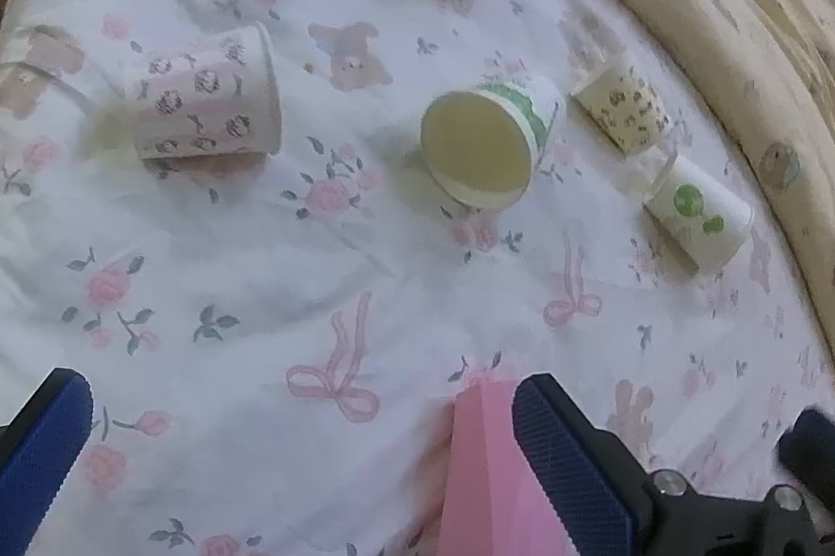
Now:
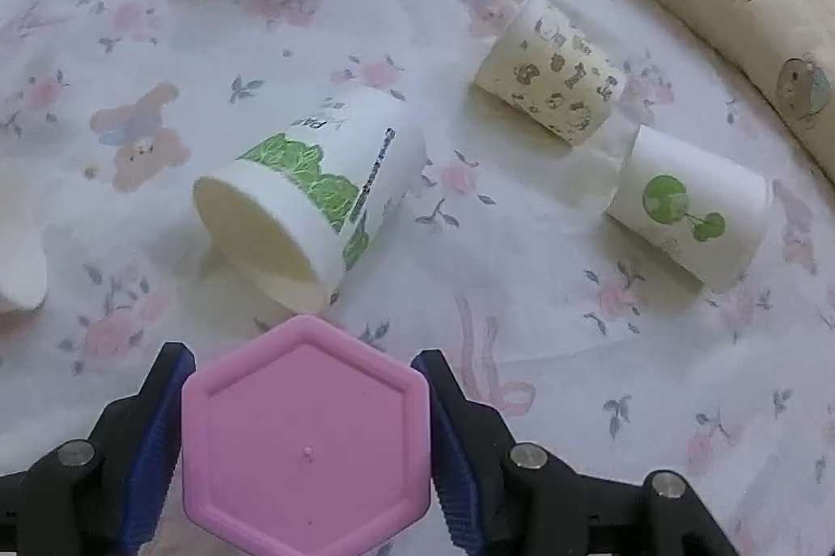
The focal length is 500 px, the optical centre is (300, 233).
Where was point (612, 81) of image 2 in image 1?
[665, 119]
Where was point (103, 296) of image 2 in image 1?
[325, 164]
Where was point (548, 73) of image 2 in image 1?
[630, 101]
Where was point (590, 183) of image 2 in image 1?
[635, 183]
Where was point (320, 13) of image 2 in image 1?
[473, 12]
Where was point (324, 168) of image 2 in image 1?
[535, 113]
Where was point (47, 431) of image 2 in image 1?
[269, 266]
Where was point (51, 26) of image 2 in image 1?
out of view
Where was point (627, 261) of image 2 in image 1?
[653, 241]
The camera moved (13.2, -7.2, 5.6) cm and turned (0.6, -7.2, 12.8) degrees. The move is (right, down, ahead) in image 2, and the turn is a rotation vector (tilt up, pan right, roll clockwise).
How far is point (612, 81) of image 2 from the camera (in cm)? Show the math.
Same point in image 1: (665, 119)
Lens distortion: too large to triangulate
Estimated depth ≈ 21.5 cm
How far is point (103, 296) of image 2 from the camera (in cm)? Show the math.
Same point in image 1: (325, 164)
Lens distortion: too large to triangulate
Estimated depth ≈ 21.9 cm
